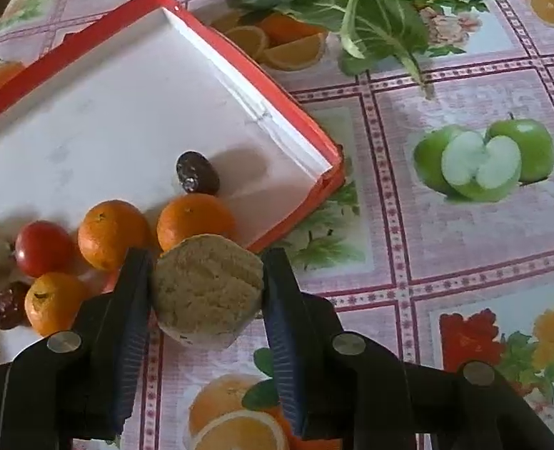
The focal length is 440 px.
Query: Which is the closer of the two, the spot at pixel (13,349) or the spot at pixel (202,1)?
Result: spot at pixel (13,349)
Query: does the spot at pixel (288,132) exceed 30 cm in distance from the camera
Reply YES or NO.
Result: NO
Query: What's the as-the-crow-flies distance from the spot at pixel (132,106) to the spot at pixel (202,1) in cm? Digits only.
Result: 11
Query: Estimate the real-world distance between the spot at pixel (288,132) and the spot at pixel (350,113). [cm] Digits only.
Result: 4
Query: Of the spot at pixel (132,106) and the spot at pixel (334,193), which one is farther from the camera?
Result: spot at pixel (132,106)
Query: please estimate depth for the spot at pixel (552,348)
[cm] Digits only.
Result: 18
